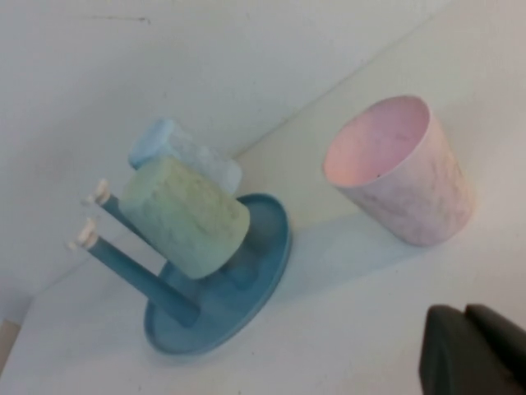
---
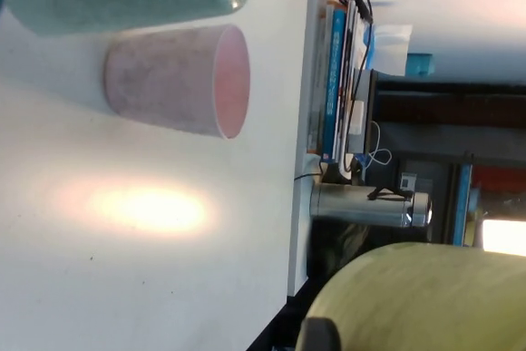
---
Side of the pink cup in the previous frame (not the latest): right.
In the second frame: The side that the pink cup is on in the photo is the left.
